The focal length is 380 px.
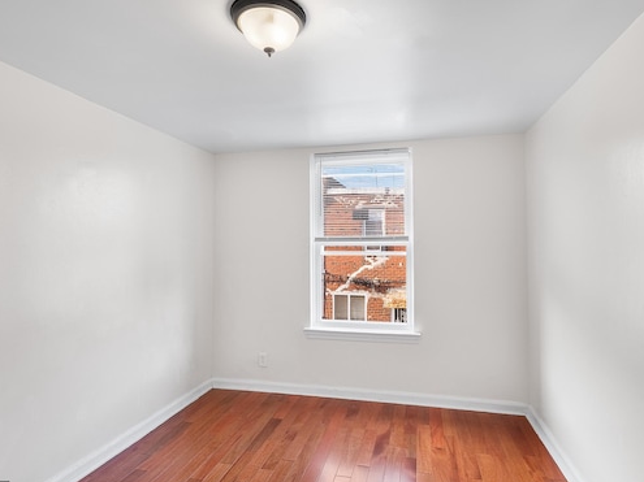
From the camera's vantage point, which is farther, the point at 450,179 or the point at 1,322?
the point at 450,179

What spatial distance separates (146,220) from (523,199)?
3113mm

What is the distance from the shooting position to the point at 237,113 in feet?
8.97

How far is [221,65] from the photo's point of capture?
198cm

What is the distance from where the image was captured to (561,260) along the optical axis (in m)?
2.41

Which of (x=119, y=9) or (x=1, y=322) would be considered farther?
(x=1, y=322)

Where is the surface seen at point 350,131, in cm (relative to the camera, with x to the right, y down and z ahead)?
(24, -92, 316)

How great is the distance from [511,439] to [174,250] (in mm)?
3081

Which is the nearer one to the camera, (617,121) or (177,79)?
(617,121)

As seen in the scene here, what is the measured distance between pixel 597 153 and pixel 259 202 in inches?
111

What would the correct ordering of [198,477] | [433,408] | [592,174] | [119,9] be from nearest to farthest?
[119,9] → [592,174] → [198,477] → [433,408]

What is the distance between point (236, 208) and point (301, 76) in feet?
6.69

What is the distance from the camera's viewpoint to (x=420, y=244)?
3.42 meters

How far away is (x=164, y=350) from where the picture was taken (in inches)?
128

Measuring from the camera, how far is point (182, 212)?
3486 mm

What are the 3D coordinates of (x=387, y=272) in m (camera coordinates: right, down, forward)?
(0.63, 0.30, 3.61)

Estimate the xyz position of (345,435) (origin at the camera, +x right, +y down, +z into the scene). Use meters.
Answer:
(0.18, 1.46, 2.88)

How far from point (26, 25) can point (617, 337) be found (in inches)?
117

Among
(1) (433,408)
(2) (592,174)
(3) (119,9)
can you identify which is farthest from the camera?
(1) (433,408)

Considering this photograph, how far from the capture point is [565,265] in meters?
2.35

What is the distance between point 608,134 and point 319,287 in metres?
2.64

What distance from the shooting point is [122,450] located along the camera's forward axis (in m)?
2.75

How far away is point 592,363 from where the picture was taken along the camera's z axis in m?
1.99
